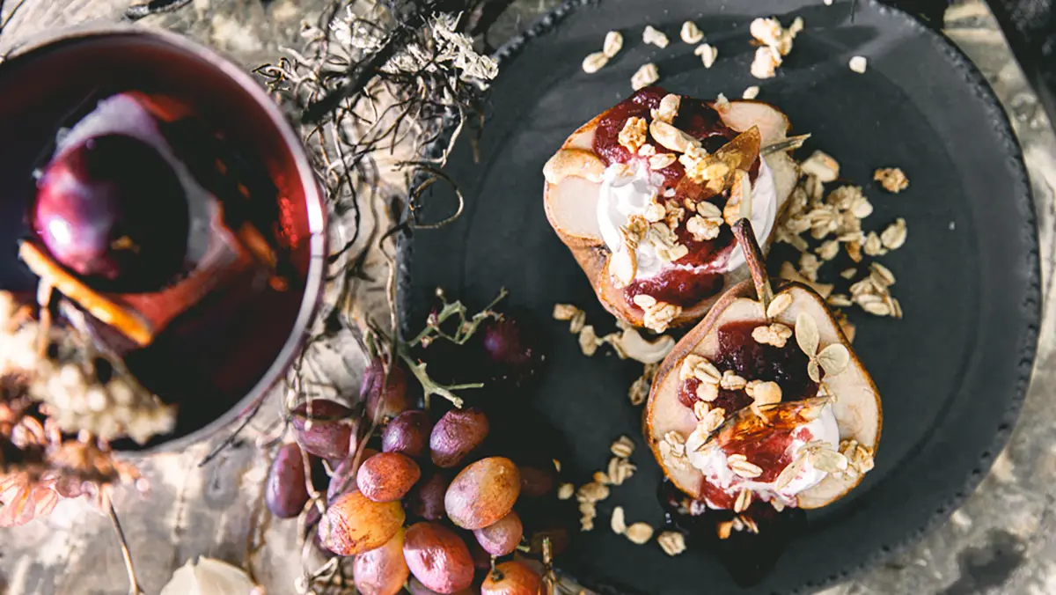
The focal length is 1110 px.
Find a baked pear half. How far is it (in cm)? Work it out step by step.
Location: (764, 400)
Endpoints: (749, 222), (764, 501)
Apparent span = sqrt((764 - 749)^2 + (501 - 222)^2) = 279 px
True span ≈ 8.9 cm
Distance = focal length * true span / apparent span = 1110 * 8.9 / 279 = 35.4 cm
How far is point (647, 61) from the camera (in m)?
0.395
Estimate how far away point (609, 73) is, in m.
0.397
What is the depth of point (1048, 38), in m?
0.368
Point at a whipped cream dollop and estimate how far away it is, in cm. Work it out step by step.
Location: (642, 194)
Endpoints: (597, 209), (775, 217)
Apparent span = sqrt((775 - 597)^2 + (217 - 209)^2) = 178 px
True span ≈ 5.8 cm
Distance = focal length * true span / apparent span = 1110 * 5.8 / 178 = 36.2 cm
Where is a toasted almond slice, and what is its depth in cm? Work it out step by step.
Location: (574, 166)
Endpoints: (543, 167), (604, 164)
Apparent span = sqrt((604 - 543)^2 + (167 - 164)^2) = 61 px
True span ≈ 2.0 cm
Distance = focal length * true span / apparent span = 1110 * 2.0 / 61 = 36.4 cm
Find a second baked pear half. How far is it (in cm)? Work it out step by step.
Location: (667, 199)
Endpoints: (583, 270), (775, 108)
Apparent span = sqrt((775 - 583)^2 + (270 - 108)^2) = 251 px
True span ≈ 8.2 cm
Distance = focal length * true span / apparent span = 1110 * 8.2 / 251 = 36.3 cm
